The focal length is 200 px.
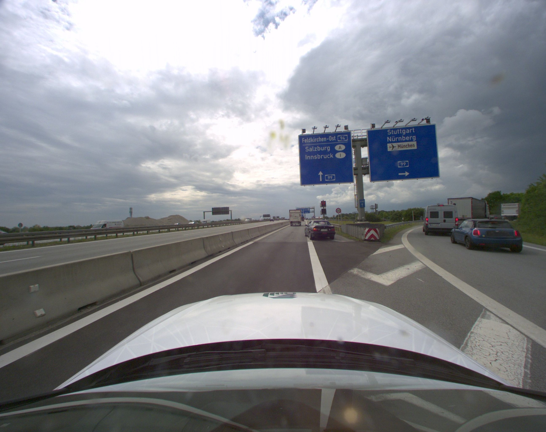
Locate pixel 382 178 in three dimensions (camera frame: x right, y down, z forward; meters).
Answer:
(11.19, -3.79, 21.68)

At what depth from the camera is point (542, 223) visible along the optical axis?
17.9 metres

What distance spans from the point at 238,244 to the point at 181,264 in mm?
5742

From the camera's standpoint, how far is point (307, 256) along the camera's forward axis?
7999 millimetres

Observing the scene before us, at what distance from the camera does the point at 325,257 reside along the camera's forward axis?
779 cm

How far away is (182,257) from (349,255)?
238 inches

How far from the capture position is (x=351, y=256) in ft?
25.4

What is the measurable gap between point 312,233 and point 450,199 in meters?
28.2

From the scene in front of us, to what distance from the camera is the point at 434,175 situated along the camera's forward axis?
69.4 ft

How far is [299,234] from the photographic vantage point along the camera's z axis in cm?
1892

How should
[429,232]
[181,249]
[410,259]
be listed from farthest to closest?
[429,232] → [410,259] → [181,249]

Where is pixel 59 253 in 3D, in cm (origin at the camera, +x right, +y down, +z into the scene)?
(-1111, 193, 1044)

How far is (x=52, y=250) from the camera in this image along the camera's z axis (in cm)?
1171

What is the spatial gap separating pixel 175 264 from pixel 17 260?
8.07 meters

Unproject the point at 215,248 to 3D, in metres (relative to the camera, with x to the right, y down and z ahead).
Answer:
(-2.75, 1.49, 9.14)

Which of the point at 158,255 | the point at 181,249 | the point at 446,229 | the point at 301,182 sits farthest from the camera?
the point at 301,182

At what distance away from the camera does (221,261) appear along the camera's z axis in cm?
751

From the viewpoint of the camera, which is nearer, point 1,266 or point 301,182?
point 1,266

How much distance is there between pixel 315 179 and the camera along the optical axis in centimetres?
2237

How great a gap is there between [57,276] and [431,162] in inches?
1078

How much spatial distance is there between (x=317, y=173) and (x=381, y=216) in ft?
187

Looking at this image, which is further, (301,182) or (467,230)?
(301,182)

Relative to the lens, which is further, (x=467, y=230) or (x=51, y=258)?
(x=467, y=230)
